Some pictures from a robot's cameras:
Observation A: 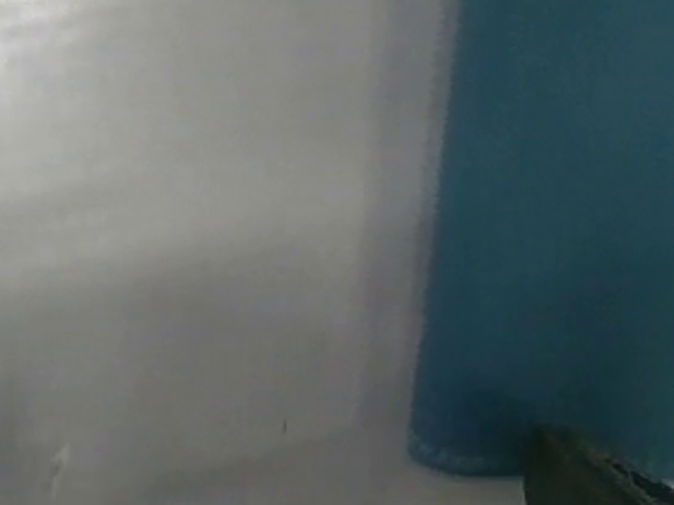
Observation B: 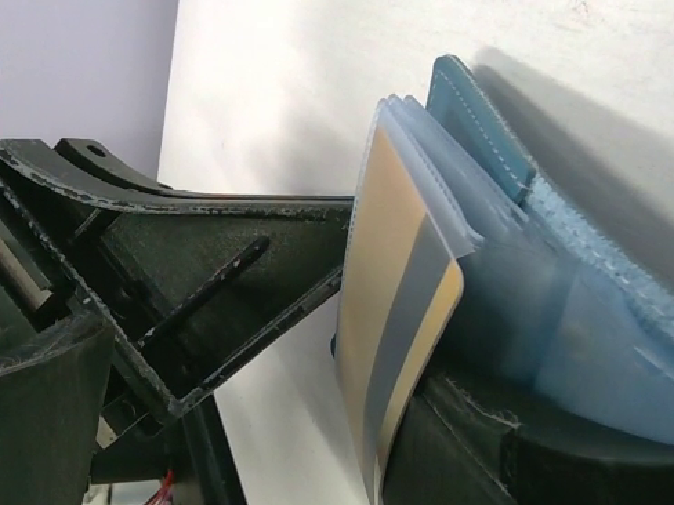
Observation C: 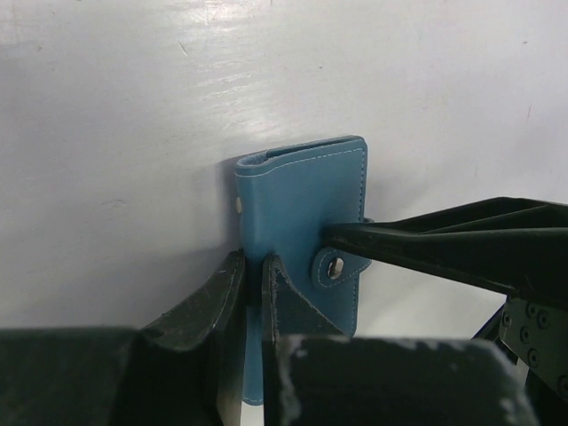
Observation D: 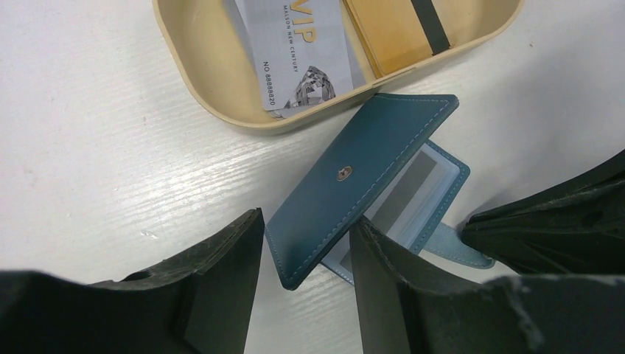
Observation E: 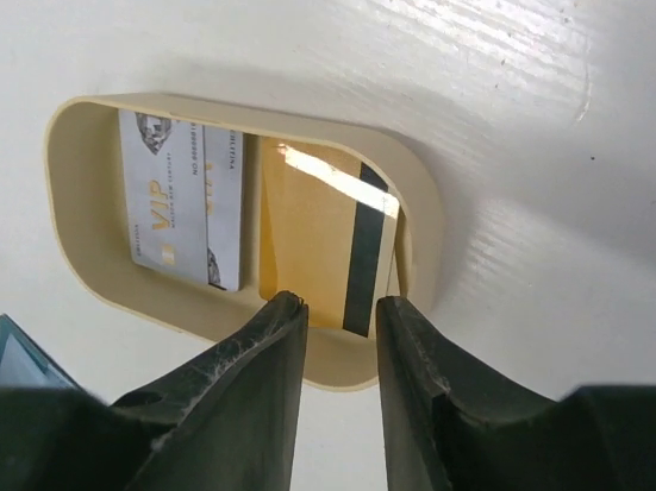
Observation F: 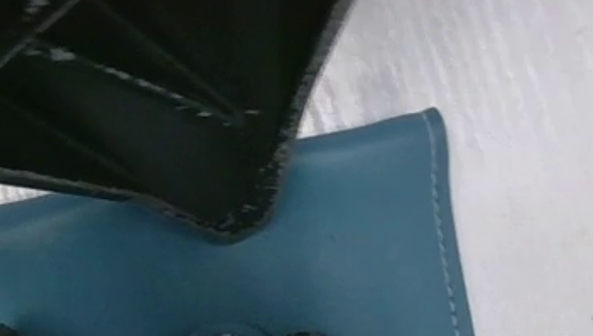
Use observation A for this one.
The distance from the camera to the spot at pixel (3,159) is 0.148 m.
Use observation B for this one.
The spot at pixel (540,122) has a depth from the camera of 0.135 m.
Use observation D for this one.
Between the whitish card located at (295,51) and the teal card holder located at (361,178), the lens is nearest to the teal card holder.
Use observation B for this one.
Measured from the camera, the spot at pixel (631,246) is 0.115 m away.
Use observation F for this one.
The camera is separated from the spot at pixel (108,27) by 0.096 m.
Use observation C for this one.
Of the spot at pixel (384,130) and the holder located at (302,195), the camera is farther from the spot at pixel (384,130).
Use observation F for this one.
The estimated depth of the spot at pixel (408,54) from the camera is 0.168 m.
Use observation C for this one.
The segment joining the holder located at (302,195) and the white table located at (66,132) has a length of 0.086 m.
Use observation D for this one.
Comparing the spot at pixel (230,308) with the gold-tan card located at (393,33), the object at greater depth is the gold-tan card located at (393,33).
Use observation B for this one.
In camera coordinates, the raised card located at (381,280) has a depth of 0.122 m.
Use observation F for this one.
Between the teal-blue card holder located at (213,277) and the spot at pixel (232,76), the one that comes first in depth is the spot at pixel (232,76).
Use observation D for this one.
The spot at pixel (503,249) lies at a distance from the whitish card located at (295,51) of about 0.171 m.
